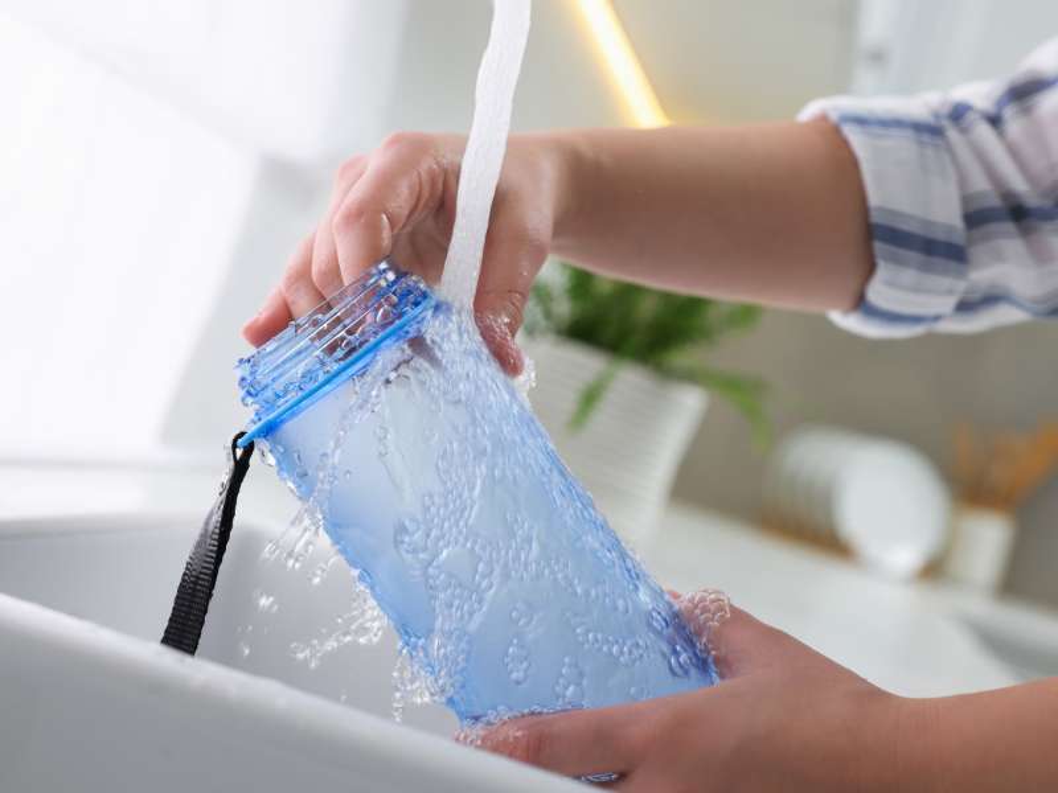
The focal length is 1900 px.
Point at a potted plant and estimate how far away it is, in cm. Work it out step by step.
Pixel: (630, 383)
Edge pixels: (603, 278), (653, 526)
Size in pixels = √((653 - 603)² + (526 - 278)²) = 253 px
Real size ≈ 19.0 cm
Depth = focal length × real size / size in pixels = 1900 × 19.0 / 253 = 142.7 cm
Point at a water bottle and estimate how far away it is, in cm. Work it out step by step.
Pixel: (458, 509)
Edge pixels: (299, 323), (624, 699)
Size in pixels = √((624 - 299)² + (699 - 323)²) = 497 px
Real size ≈ 14.5 cm
Depth = focal length × real size / size in pixels = 1900 × 14.5 / 497 = 55.4 cm
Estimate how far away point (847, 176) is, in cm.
84.6
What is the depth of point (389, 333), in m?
0.55
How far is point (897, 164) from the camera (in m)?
0.84
